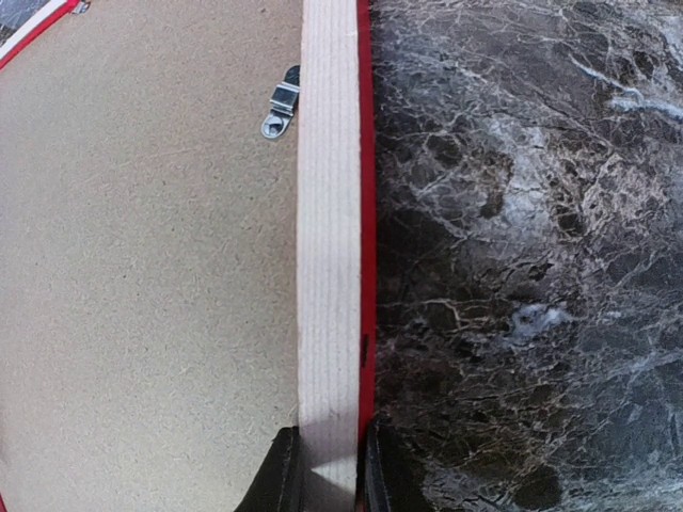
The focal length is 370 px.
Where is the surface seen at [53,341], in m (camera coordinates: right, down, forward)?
(-0.129, 0.039, 0.133)

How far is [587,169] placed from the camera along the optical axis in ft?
0.28

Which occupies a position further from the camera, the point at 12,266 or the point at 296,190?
the point at 12,266

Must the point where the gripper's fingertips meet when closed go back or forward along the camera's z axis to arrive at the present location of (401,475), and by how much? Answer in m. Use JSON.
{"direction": "back", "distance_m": 0.026}

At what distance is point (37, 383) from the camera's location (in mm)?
139

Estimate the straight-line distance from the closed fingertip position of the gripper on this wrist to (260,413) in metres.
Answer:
0.03

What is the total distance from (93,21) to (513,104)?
0.20m

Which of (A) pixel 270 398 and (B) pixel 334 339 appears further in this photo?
(A) pixel 270 398

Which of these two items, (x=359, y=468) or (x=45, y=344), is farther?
(x=45, y=344)

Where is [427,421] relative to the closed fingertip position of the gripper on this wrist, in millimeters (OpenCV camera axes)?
(27, -4, 3)

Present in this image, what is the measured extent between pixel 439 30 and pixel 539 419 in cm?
12.2

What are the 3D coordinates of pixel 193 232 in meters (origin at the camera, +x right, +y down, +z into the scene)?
(-0.044, -0.008, 0.112)

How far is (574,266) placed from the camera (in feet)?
0.28

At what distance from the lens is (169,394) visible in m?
0.11

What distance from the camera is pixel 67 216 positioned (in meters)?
0.13

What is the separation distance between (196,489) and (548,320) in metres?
0.13

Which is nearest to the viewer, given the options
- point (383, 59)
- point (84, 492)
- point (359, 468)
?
point (359, 468)

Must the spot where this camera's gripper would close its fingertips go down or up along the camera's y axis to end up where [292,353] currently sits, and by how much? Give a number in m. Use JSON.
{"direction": "up", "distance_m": 0.024}

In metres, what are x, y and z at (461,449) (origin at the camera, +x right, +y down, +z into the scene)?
(0.038, 0.057, 0.093)

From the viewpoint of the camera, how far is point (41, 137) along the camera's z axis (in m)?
0.14

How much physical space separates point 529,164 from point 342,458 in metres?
0.09

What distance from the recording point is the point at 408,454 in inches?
3.84

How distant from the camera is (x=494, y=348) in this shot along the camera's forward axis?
0.09 meters

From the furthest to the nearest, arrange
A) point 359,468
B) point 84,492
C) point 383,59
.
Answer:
point 84,492 → point 383,59 → point 359,468

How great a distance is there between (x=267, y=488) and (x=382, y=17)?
13.6 centimetres

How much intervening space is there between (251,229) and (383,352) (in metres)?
0.05

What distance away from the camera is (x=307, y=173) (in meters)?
0.09
